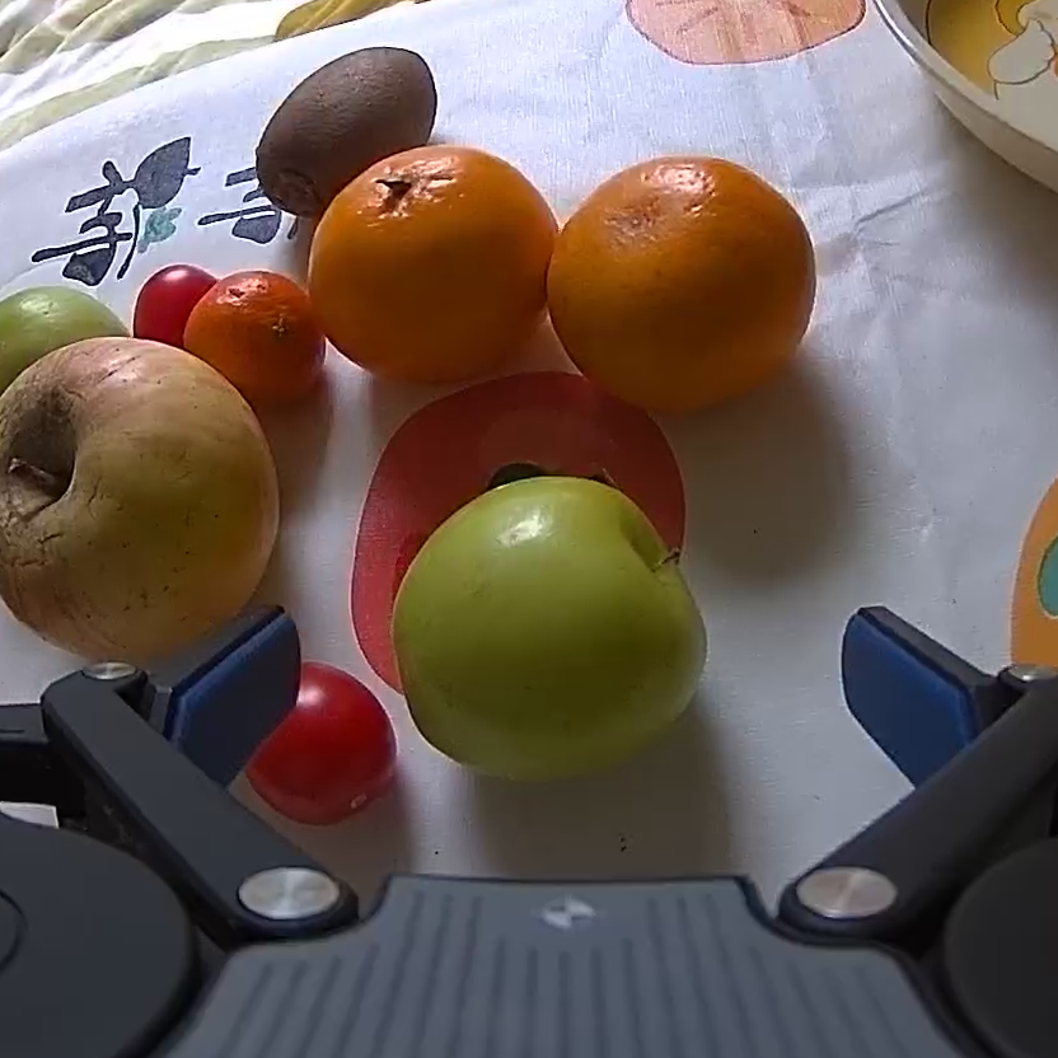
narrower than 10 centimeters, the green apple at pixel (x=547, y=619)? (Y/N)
Y.
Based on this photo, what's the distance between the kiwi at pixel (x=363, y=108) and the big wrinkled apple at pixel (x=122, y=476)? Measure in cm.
Just about 13.8 centimeters.
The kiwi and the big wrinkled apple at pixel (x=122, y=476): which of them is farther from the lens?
Farther: the kiwi
